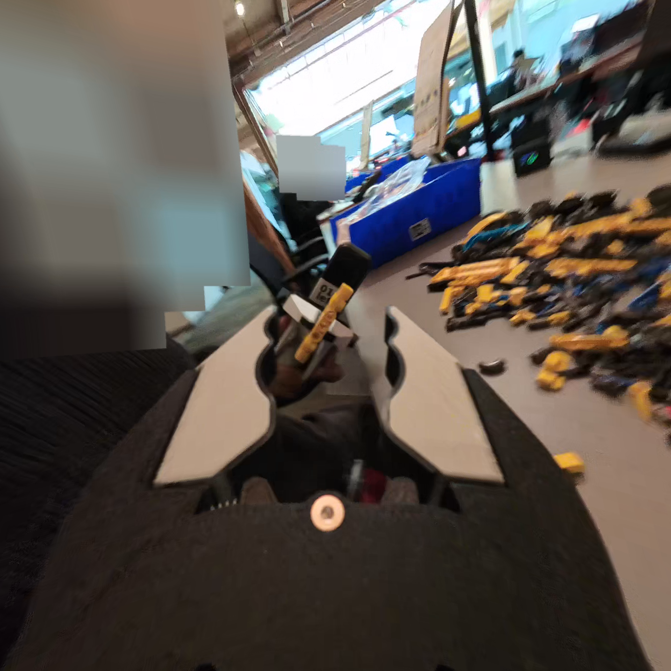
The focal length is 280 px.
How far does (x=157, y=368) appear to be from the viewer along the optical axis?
0.252 meters

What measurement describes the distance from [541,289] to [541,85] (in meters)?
2.972

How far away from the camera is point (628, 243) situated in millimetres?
292

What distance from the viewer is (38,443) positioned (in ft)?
0.509

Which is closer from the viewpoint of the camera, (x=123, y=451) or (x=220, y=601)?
(x=220, y=601)

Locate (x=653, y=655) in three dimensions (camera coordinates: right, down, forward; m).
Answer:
(0.119, 0.119, 0.105)

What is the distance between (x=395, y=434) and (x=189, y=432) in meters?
0.052

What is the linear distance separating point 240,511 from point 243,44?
6.673 meters

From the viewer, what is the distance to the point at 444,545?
0.048m

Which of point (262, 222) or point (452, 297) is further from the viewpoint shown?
point (262, 222)

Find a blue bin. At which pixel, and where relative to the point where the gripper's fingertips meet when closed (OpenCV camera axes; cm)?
[410, 214], offset (14.3, -21.8, 38.8)

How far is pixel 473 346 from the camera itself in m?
0.278

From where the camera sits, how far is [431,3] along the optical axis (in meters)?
4.551

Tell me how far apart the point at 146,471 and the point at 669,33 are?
611 millimetres

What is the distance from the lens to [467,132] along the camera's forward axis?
12.925 feet

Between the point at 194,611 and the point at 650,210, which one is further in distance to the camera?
the point at 650,210

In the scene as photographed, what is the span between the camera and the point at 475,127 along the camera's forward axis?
148.85 inches

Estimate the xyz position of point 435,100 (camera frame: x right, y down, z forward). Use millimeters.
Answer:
(407, -958, 1149)
